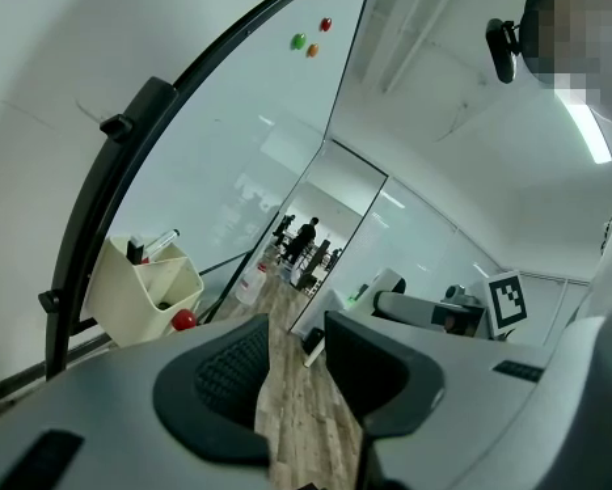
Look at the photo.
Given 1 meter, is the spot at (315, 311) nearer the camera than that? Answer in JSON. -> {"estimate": false}
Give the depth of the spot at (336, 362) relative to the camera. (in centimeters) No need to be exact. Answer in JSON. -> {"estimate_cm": 11}
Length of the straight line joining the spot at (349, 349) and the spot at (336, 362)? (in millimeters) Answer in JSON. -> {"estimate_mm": 19}
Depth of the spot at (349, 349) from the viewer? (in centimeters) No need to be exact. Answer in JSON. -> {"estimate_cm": 9}
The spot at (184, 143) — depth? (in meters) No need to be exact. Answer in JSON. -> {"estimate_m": 0.19}
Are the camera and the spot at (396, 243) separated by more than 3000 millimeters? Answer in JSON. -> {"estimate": false}
